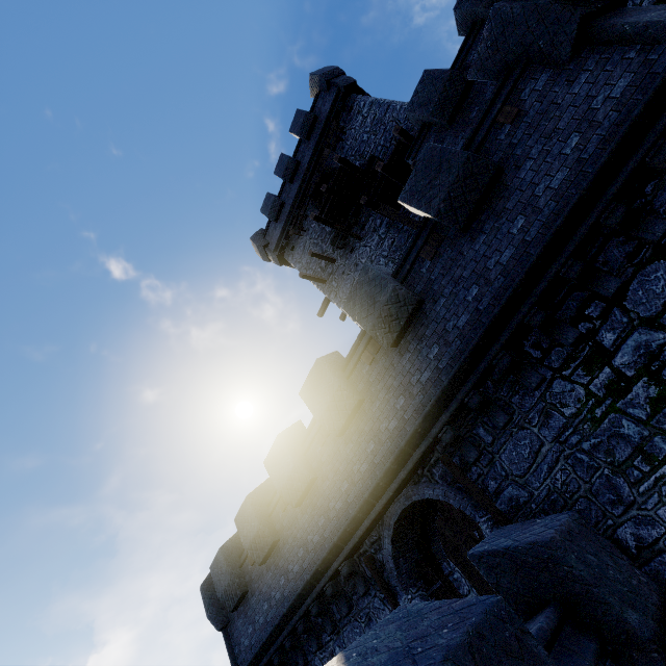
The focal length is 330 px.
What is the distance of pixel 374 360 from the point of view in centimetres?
866

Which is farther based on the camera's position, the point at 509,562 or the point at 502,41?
the point at 502,41

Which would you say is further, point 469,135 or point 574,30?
point 469,135

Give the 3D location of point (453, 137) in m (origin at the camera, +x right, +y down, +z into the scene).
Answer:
(3.84, -6.23, 10.64)

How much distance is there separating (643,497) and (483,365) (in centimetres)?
301

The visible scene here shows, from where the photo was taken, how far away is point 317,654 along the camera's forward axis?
9875mm

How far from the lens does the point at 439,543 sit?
9.50 metres

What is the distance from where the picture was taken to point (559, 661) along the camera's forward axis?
11.6 feet

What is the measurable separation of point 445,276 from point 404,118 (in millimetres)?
11524

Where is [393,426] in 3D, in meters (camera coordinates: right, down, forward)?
(1.47, 2.25, 8.03)

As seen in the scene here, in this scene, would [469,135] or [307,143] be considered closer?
[469,135]

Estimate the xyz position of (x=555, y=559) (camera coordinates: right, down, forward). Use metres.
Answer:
(2.87, 2.93, 4.31)

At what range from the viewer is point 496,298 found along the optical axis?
6.53 m

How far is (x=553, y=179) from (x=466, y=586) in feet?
32.5

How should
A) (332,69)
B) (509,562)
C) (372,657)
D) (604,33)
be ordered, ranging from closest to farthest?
(372,657) < (509,562) < (604,33) < (332,69)

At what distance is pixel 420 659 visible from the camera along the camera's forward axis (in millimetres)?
2611

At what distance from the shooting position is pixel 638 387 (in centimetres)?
529

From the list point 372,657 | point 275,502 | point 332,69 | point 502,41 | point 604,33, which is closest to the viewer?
point 372,657

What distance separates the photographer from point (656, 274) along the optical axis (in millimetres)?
5254

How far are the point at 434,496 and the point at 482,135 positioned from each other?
25.9 feet

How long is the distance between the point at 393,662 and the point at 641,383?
541cm

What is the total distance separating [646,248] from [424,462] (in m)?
5.85

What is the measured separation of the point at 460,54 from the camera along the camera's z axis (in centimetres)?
1078
